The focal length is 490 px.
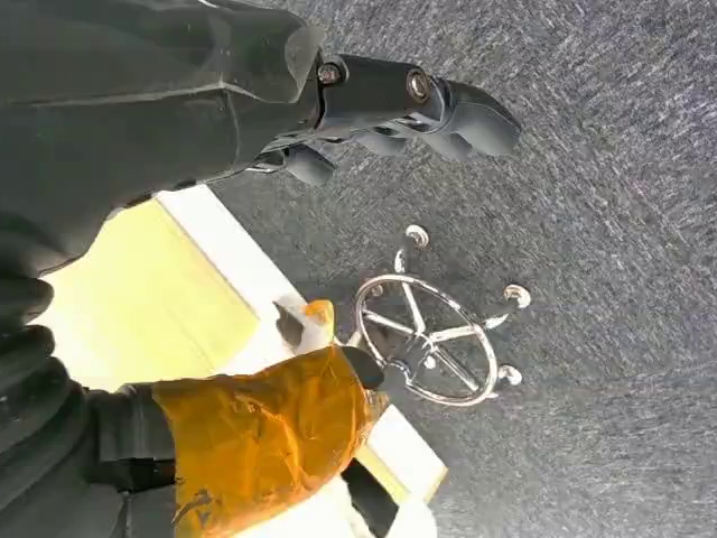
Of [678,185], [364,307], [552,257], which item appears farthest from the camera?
[364,307]

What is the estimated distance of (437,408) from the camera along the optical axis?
3.800ft

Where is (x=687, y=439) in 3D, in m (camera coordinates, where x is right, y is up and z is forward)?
(0.545, -0.283, 0.769)

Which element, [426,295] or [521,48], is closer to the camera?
[521,48]

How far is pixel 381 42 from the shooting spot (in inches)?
29.40

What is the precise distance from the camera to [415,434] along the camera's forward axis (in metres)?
1.271

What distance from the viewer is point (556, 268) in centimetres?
75.9

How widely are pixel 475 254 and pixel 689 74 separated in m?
0.413

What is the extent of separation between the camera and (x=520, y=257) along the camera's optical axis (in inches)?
31.18

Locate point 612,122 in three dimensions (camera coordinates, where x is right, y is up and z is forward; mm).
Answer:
(321, 185, 597)

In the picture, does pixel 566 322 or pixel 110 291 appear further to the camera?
pixel 110 291

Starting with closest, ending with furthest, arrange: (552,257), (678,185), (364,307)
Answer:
(678,185), (552,257), (364,307)

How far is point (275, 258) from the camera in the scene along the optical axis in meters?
1.249

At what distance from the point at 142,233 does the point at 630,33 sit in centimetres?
102.3

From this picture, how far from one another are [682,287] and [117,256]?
1.076 metres

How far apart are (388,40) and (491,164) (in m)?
0.244

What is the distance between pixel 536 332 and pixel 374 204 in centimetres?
38.0

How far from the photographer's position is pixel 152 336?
1081mm

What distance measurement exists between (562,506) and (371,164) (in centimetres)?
85.5

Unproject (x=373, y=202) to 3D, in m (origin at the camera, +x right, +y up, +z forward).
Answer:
(0.030, 0.128, 0.935)

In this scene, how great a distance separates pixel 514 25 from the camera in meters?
0.611

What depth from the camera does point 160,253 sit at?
3.759 ft

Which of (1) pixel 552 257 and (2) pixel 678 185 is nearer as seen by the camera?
(2) pixel 678 185
